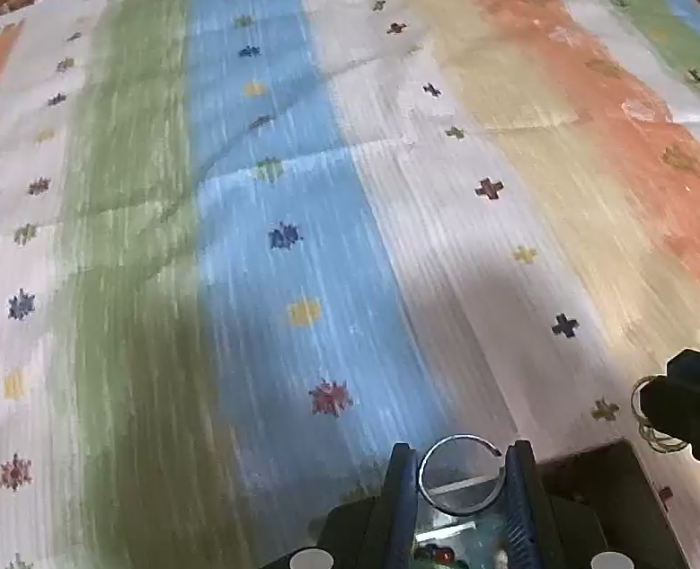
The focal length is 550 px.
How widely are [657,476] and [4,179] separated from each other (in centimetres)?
52.0

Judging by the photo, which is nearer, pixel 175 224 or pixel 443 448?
pixel 443 448

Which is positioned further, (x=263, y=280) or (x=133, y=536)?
(x=263, y=280)

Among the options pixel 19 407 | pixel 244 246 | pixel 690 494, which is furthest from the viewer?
pixel 244 246

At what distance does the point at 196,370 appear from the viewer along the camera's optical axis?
30.0 centimetres

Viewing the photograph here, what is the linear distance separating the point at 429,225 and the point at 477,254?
0.038m

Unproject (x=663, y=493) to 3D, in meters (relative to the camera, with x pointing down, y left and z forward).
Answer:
(0.110, -0.162, 0.241)

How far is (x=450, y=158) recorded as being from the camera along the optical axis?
39.3 centimetres

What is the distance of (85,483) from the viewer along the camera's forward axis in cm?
25.7

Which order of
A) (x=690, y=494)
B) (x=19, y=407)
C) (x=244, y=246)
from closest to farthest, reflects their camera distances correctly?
(x=690, y=494)
(x=19, y=407)
(x=244, y=246)

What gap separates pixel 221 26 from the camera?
0.512 m

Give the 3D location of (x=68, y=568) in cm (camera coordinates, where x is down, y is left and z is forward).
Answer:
(13.6, 15.1, 22.8)

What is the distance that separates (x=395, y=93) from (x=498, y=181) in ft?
0.401

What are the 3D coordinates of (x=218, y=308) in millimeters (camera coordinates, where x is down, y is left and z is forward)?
(13, 79, 324)

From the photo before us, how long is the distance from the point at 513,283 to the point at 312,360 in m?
0.131

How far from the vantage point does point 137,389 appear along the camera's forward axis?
292mm

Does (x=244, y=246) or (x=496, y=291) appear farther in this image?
(x=244, y=246)

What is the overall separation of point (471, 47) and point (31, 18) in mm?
546

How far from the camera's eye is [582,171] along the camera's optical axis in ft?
1.277

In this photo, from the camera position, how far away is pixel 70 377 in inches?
11.63

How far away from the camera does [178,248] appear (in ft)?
1.154

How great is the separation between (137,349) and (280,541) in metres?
0.139

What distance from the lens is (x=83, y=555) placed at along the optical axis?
0.763 ft
